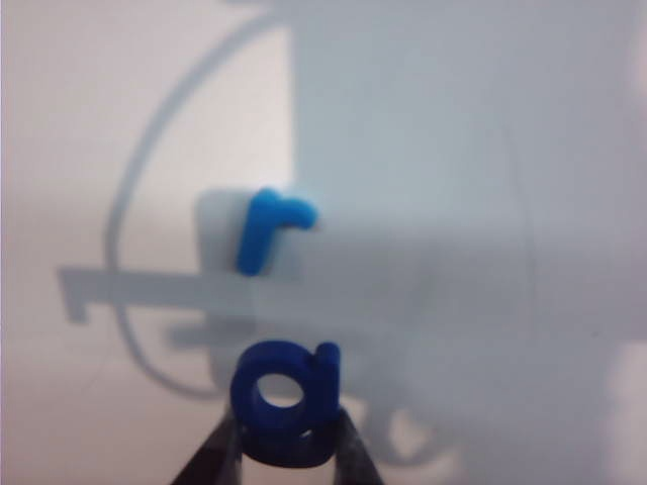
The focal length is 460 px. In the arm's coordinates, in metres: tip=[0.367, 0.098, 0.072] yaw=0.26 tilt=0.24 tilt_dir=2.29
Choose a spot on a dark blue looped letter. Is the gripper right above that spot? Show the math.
Dark blue looped letter: pixel (283, 389)
Going straight down, the gripper lands at: (292, 399)
Error right in the image ~ -0.009 m
Error up in the image ~ -0.022 m (measured parallel to the ground, though from here the point appears above the landing spot)
Image right, in the arm's axes = (cos(yaw), sin(yaw)) = (cos(0.26), sin(0.26)) = (0.966, 0.257)
Image up, in the arm's axes = (-sin(yaw), cos(yaw)) = (-0.257, 0.966)
Move = error right * image right + error up * image up = -0.009 * (0.966, 0.257) + (-0.022) * (-0.257, 0.966) = (-0.003, -0.024) m
Goal = tip + move = (0.367, 0.098) + (-0.003, -0.024) = (0.364, 0.074) m
Length of the move = sqrt((-0.003)**2 + (-0.024)**2) = 0.024 m
Lined up (within 0.02 m)? 0.024 >= 0.02, so no
